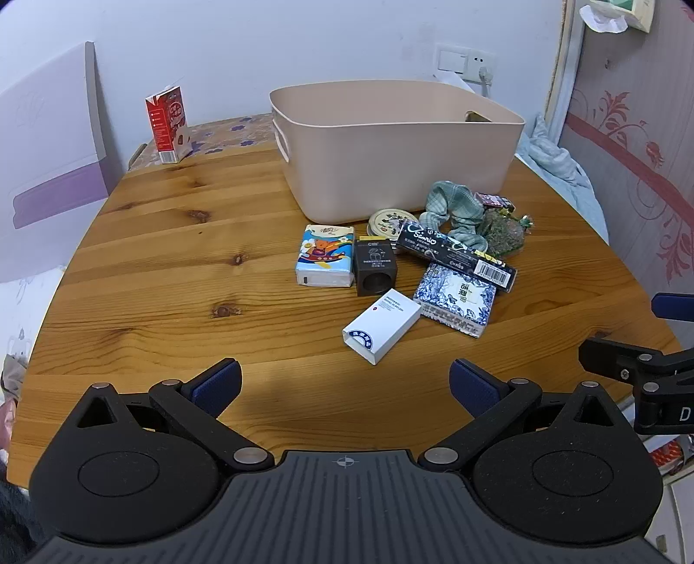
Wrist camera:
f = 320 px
Quick one: the wooden table at (173, 269) or the red milk carton at (168, 124), which is farther out from the camera?
the red milk carton
Guess how far the beige plastic bin at (391, 148) is from the lens. (Unit: centimetres)
27.8 centimetres
What is the distance between the wooden table at (173, 269) and the red milk carton at (168, 124), measured point to point? (Unit: centimetres)
30.4 centimetres
If I drew a straight line from the small dark pack at (492, 201) to the beige plastic bin at (391, 148), how long would it be? (Unit: centimetres)
15.2 centimetres
Could you estimate how far the spot at (399, 214) is from the camera? (Unit: centimetres)
33.0 centimetres
Which of the two, the spot at (148, 322) or the spot at (173, 252), is further from the camera?
the spot at (173, 252)
Compare the depth of the small dark pack at (492, 201) and the spot at (345, 114). Which is farther?
the spot at (345, 114)
Of the spot at (306, 11) and the spot at (345, 277), which one is farther from the camera?
the spot at (306, 11)
